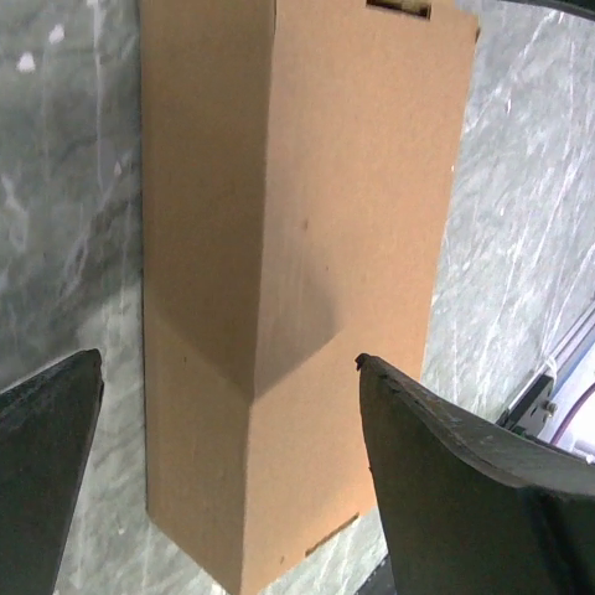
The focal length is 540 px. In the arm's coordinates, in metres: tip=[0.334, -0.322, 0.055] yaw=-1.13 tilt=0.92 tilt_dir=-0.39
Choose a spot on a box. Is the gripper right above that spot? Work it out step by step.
Box: at (304, 92)
Spot straight below the gripper: (228, 363)
Offset right in the picture ≈ 0.010 m
Offset up in the picture ≈ 0.071 m
Picture right, in the arm's axes = (cos(yaw), sin(yaw)) = (cos(-1.13), sin(-1.13)) = (0.427, -0.904)
Picture up, in the arm's axes = (-sin(yaw), cos(yaw)) = (0.904, 0.427)
Move = offset right · picture right + offset up · picture up = 0.010 · (0.427, -0.904) + 0.071 · (0.904, 0.427) = (0.068, 0.021) m
Target = tip + move = (0.334, -0.322) + (0.068, 0.021) = (0.402, -0.301) m
Distance to move = √(0.068² + 0.021²) = 0.071 m
Lined up (within 0.02 m)? 0.071 ≥ 0.02, so no
